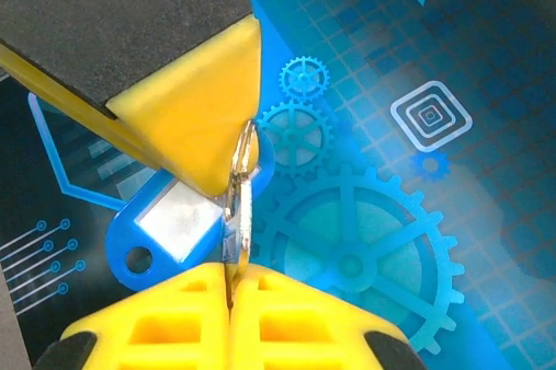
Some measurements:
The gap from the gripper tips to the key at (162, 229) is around 2 centimetres.
